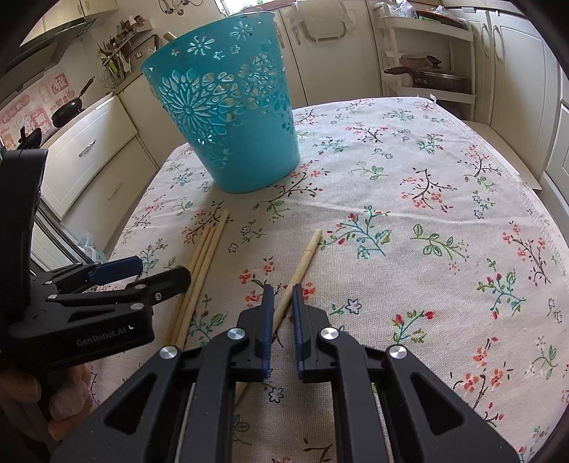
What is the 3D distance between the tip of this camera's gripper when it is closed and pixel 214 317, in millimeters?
51

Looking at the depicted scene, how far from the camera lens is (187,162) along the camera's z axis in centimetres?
30.6

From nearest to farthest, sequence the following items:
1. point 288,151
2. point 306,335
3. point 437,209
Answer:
point 306,335 → point 437,209 → point 288,151

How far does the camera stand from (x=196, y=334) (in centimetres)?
13.0

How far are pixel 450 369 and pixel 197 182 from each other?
30.5 centimetres

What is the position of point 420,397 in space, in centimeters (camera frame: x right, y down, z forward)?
(4.6, 5.4, 4.9)

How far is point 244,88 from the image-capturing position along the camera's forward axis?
0.13 m

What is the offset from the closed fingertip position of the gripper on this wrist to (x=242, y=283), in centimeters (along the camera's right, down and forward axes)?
(-3.0, -0.5, 1.8)

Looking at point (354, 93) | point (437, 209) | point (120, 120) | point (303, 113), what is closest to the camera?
point (437, 209)

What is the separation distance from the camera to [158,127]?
1079 millimetres

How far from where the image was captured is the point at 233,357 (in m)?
0.07

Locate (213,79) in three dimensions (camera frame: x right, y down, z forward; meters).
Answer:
(-0.051, -0.113, 0.119)

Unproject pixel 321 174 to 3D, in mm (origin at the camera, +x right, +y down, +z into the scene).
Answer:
(35, -61, 201)

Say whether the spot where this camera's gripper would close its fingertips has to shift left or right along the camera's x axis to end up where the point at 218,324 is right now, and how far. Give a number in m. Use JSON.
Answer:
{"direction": "left", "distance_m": 0.045}

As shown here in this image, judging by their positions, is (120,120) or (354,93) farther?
(120,120)

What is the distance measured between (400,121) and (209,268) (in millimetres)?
286

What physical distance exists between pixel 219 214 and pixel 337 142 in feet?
0.50

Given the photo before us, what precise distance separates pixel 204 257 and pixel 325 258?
0.10 meters

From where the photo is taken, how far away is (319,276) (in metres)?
0.14

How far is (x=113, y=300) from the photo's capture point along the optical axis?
0.09 meters

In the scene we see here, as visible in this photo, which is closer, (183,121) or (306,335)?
(306,335)

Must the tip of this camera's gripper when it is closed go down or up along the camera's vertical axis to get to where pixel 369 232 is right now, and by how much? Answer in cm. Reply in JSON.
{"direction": "up", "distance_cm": 4.1}

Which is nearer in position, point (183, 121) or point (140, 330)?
point (140, 330)

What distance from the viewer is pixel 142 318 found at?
84 millimetres

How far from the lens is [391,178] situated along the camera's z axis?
17.1cm

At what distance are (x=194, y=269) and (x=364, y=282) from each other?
0.13 metres

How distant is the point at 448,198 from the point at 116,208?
146.2 cm
